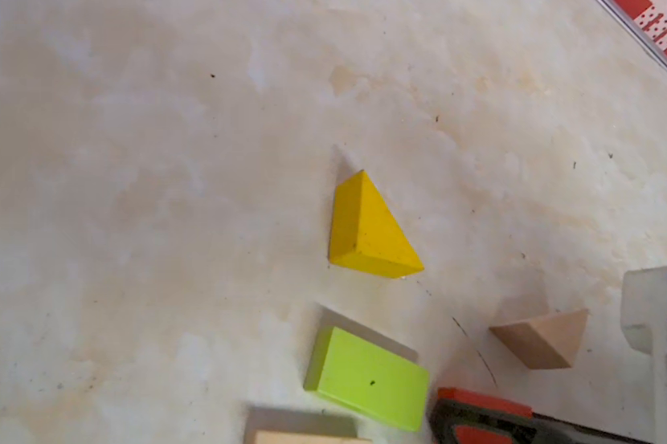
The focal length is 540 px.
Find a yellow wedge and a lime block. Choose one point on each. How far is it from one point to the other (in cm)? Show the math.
Yellow wedge: pixel (370, 233), depth ≈ 26.3 cm
Lime block: pixel (366, 376), depth ≈ 26.0 cm
Difference in the image plane ≈ 6.4 cm
Depth difference = 26.3 - 26.0 = 0.3 cm
Total distance = √(difference in the image plane² + depth difference²) = √(6.4² + 0.3²) = 6.4 cm
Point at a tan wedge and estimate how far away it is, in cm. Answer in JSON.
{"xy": [542, 337], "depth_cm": 30.2}
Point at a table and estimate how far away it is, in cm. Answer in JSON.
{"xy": [39, 246], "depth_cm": 22.1}
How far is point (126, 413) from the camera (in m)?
0.22
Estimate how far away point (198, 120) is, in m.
0.27
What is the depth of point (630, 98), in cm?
46.1
